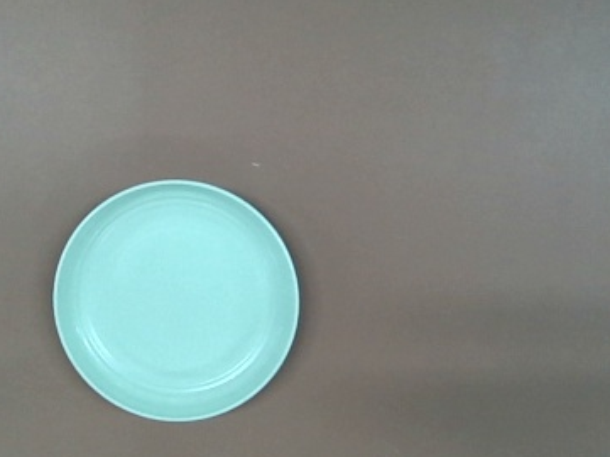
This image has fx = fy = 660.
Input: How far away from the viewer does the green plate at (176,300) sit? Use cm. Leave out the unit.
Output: 53.8
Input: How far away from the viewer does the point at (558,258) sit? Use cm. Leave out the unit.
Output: 56.5
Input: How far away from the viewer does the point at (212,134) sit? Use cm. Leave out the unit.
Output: 53.1
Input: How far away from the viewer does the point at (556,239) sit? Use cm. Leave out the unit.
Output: 56.3
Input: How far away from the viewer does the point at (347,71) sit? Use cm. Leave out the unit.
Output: 53.5
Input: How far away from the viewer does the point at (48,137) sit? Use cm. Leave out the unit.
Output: 52.1
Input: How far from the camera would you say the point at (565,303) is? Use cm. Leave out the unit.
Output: 57.0
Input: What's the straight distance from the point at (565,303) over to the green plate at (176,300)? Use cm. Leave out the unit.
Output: 32.3
